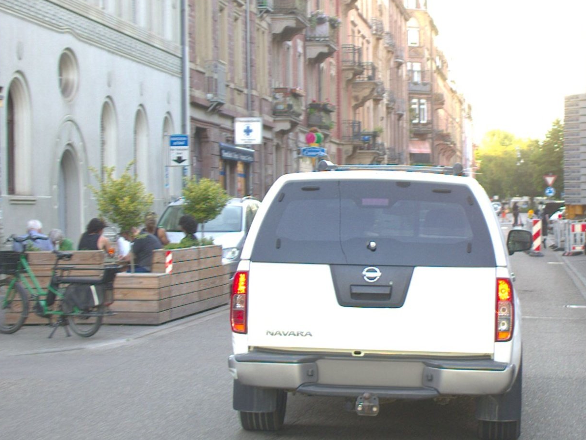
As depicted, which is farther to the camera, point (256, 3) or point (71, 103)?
point (256, 3)

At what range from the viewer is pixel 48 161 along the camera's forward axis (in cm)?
2928

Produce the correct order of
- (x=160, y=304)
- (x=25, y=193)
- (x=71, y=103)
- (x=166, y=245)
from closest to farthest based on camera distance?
(x=160, y=304) < (x=166, y=245) < (x=25, y=193) < (x=71, y=103)

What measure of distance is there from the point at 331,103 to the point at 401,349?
56.8 meters

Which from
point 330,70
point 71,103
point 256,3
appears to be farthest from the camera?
point 330,70

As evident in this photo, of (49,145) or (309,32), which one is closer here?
(49,145)

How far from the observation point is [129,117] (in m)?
35.3

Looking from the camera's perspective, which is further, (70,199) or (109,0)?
(109,0)

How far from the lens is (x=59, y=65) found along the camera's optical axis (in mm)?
29901

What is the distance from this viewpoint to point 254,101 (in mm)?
50881

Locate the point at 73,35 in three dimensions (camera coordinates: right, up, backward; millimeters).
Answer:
(-4107, 3423, -30875)

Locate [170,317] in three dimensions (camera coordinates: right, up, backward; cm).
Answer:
(-151, -119, -2034)

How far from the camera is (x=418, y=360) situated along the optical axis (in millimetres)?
9741

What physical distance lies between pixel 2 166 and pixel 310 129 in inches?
1298

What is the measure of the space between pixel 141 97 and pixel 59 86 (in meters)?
6.48

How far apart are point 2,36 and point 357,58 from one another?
53140mm

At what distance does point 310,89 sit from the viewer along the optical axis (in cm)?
5736

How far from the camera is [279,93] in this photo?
54.2m

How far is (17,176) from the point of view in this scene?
27.4 metres

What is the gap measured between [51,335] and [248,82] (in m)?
31.7

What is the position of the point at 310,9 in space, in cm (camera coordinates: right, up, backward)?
(61, 719, -5690)

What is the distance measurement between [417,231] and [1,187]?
16493 millimetres

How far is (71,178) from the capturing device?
100 feet
